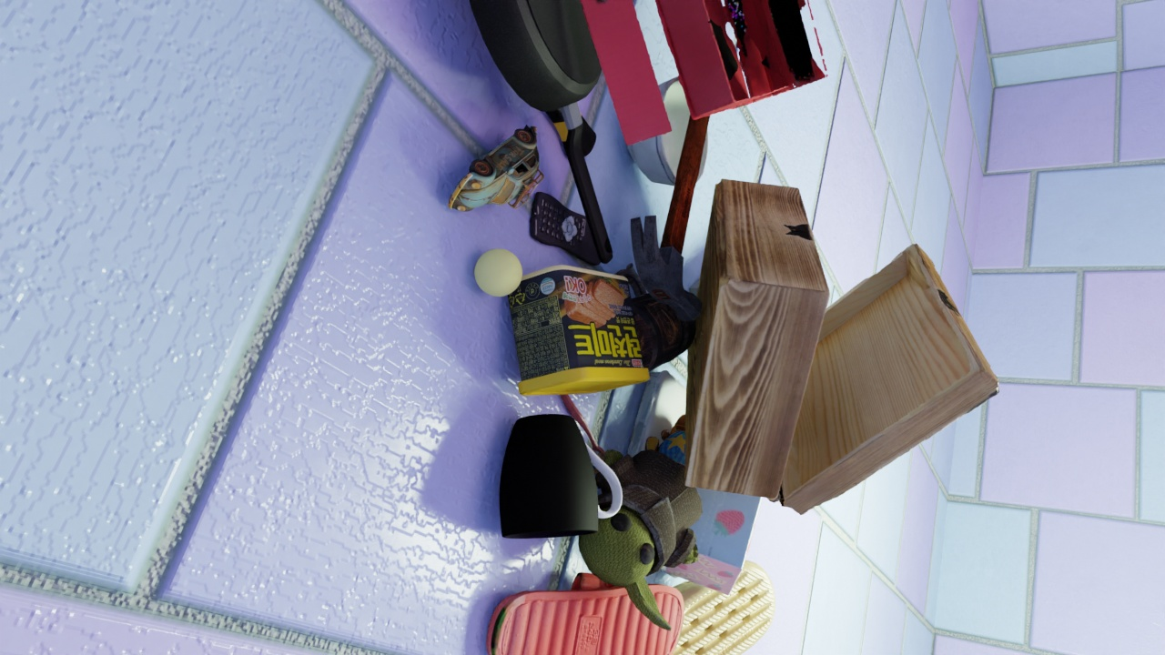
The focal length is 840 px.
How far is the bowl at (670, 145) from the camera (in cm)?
90.9
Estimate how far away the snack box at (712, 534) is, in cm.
92.7
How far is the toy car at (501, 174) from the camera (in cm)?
68.8
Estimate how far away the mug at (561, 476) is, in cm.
73.6
